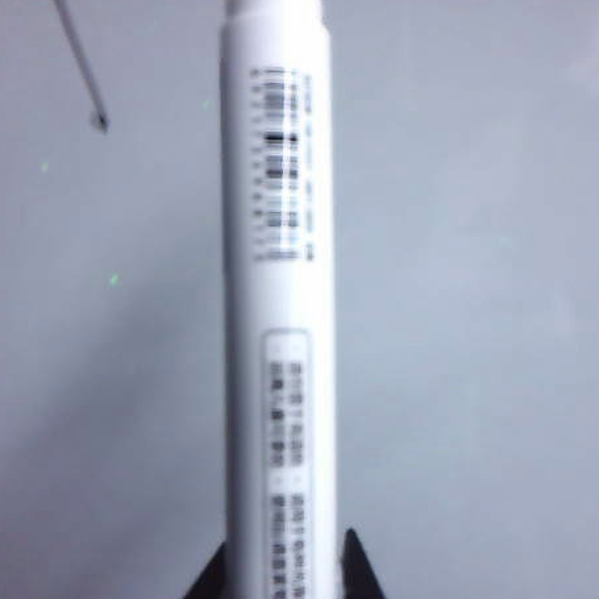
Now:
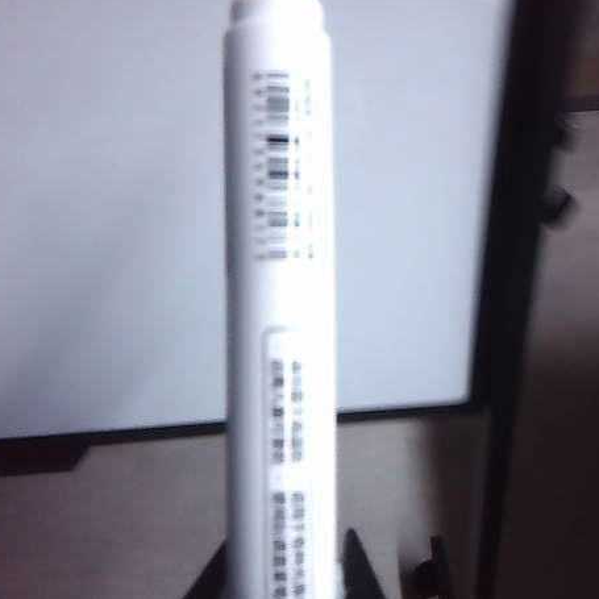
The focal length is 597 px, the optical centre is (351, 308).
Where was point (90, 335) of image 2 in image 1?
out of view
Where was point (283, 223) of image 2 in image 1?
moved
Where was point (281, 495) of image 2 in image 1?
moved
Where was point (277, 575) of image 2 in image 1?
moved
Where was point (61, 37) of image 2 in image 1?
[422, 489]
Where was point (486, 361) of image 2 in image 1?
out of view
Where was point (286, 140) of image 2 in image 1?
moved
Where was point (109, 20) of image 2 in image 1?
[479, 478]
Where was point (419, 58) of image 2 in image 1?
out of view
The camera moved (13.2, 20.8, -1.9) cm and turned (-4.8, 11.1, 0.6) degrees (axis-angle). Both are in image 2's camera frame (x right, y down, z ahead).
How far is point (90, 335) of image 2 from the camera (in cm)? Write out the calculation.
In image 1: out of view, so can't triangulate
Depth: about 43.3 cm
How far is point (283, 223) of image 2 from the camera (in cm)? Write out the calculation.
In image 1: it moved, so can't triangulate
Depth: about 7.5 cm
